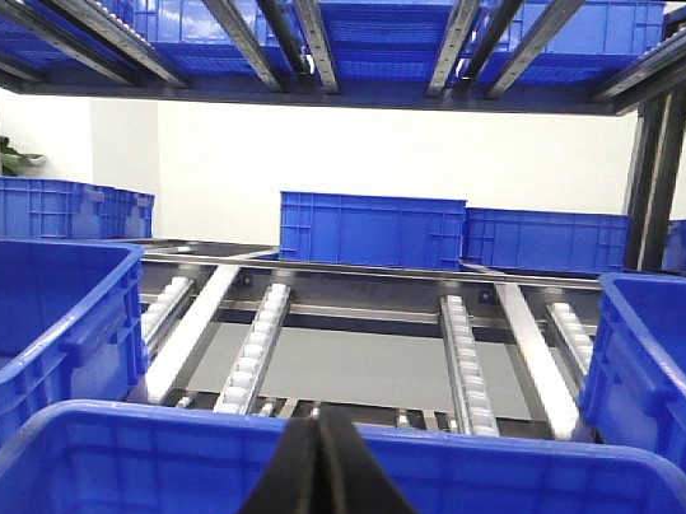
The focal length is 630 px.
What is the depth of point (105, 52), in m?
1.790
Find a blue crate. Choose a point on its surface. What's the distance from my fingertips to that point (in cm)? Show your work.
Where the fingertips would meet: at (322, 462), depth ≈ 11.7 cm
Blue crate: at (359, 229), depth ≈ 149.2 cm
Ahead = object depth - fingertip depth = 149.2 - 11.7 = 137.5 cm
Right of the fingertips ≈ 12.3 cm
Down from the fingertips ≈ -17.8 cm
Total distance = √(ahead² + right² + down²) = √(137.5² + 12.3² + (-17.8)²) = 139.2 cm
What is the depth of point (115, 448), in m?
0.453
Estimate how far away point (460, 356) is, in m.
0.878
